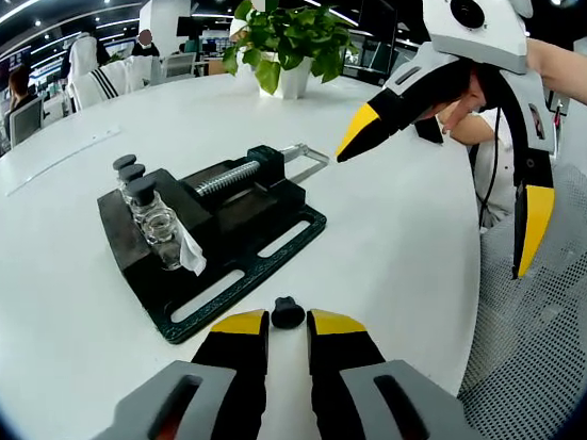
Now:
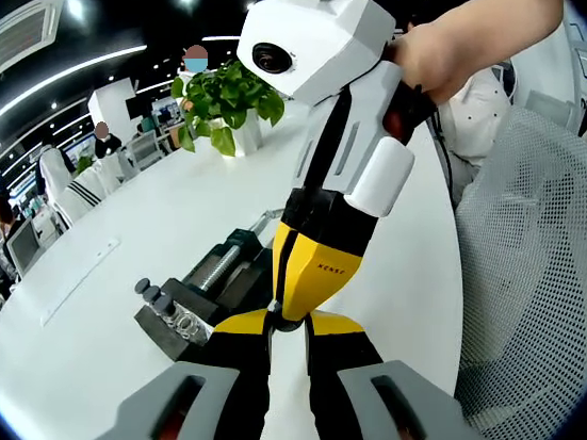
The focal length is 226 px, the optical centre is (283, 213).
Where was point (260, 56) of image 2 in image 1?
moved
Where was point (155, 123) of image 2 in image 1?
[198, 47]
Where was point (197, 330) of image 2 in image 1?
[170, 239]
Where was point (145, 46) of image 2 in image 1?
out of view
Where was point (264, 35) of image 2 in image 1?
moved
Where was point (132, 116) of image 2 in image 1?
[179, 34]
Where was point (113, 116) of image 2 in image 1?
[161, 28]
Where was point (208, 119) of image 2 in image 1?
[261, 50]
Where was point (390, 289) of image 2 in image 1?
[412, 281]
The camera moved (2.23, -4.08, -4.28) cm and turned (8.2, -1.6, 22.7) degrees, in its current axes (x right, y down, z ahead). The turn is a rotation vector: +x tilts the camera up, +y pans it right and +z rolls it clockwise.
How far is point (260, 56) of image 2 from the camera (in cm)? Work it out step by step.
Match in image 1: it moved, so can't triangulate
Depth by eye ~ 9.5 cm
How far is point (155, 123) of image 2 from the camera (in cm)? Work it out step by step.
Match in image 1: (198, 47)
Lens distortion: too large to triangulate
Depth by eye ~ 339.3 cm
